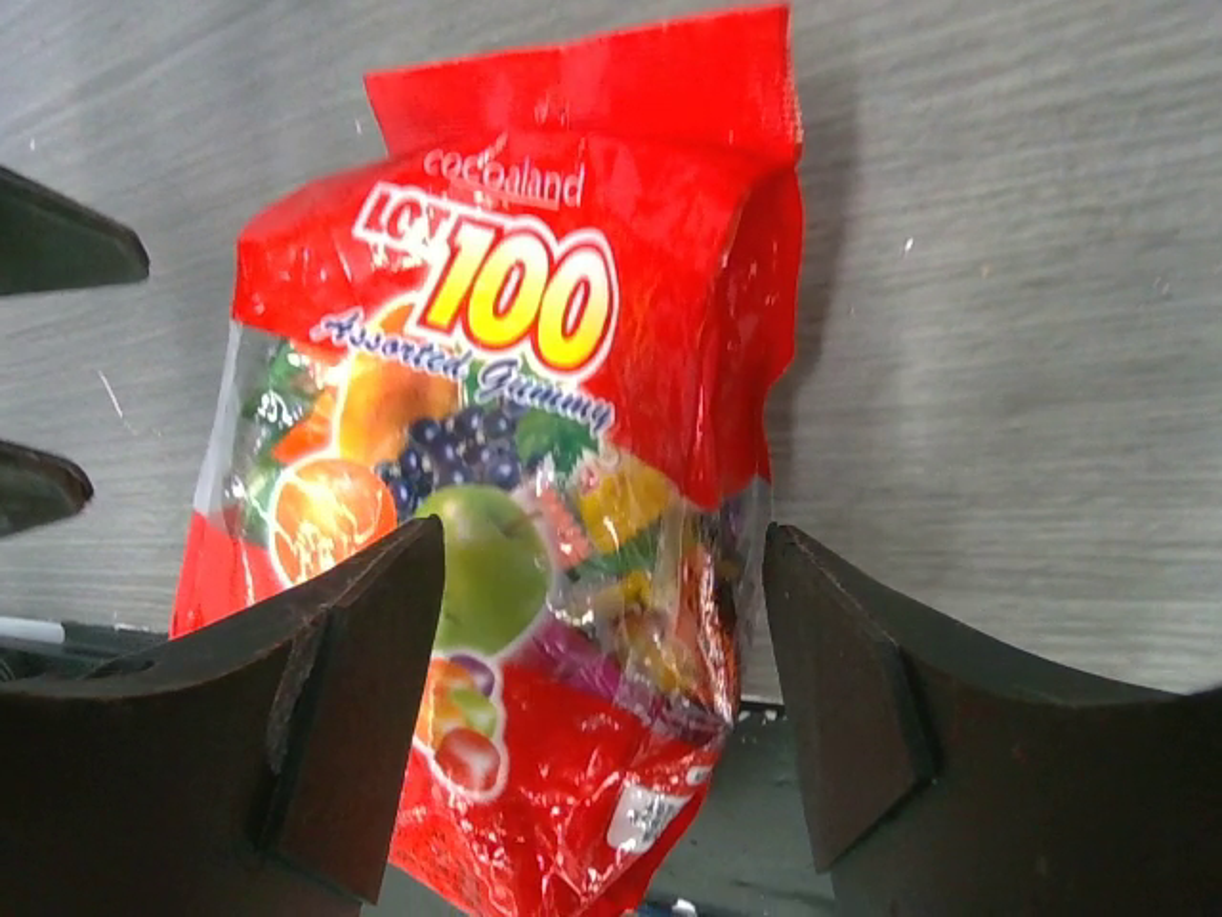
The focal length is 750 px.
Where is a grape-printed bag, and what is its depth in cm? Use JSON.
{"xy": [516, 329], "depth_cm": 16.3}
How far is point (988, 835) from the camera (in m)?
0.064
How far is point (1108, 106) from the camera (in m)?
0.147
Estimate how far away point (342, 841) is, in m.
0.098
